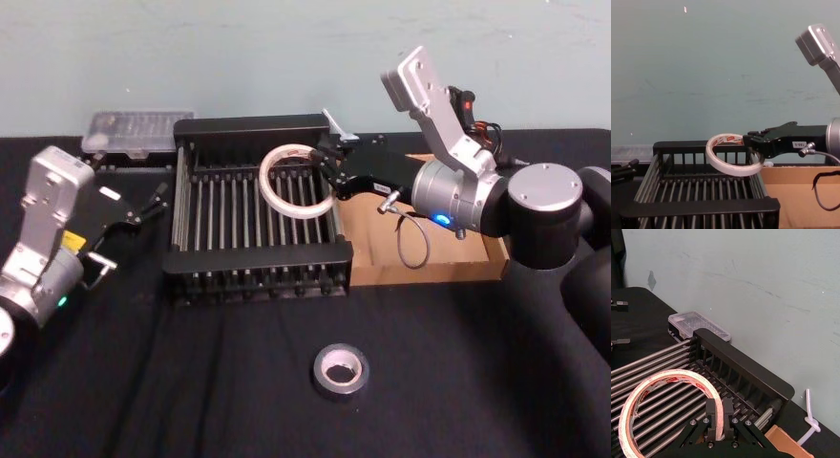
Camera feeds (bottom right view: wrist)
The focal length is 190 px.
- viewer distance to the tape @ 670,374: 18.6 cm
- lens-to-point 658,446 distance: 25.5 cm
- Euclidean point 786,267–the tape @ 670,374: 25.9 cm
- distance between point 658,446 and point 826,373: 28.9 cm
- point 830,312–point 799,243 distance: 11.5 cm
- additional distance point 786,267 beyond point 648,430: 4.9 cm
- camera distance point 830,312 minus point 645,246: -38.6 cm
